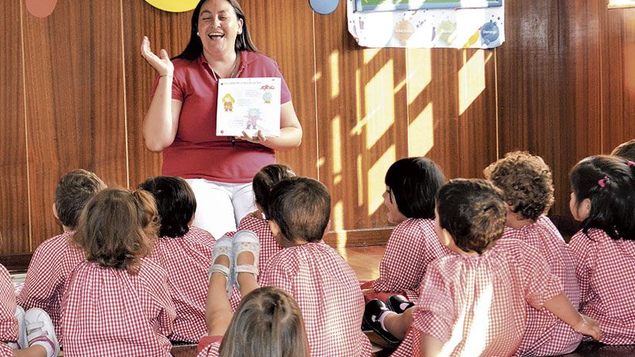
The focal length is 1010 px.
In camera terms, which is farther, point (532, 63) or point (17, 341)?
point (532, 63)

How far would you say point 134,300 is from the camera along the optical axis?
10.8 ft

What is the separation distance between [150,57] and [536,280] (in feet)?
6.73

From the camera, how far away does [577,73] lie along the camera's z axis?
644 centimetres

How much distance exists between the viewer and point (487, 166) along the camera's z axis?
21.8 ft

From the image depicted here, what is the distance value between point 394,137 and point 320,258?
10.6ft

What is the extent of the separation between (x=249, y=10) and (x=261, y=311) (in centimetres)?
379

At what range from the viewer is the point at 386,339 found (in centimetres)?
386

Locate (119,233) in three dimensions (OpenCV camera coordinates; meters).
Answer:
(-0.63, 0.17, 3.23)

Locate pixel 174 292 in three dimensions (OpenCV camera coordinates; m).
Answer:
(-0.55, 0.44, 3.89)

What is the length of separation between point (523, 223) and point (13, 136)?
3.07 m

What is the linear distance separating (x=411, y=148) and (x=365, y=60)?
2.08 feet

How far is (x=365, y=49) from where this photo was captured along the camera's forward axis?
20.7ft

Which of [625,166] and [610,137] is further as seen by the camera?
[610,137]

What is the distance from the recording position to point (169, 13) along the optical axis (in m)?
5.86

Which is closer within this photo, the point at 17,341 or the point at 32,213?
the point at 17,341

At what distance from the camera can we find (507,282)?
3286mm

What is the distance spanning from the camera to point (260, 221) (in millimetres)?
3821

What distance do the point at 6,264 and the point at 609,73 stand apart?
3.71 metres

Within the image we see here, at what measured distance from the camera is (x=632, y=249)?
3.73m

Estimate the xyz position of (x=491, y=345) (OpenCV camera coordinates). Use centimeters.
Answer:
(56, 54, 328)
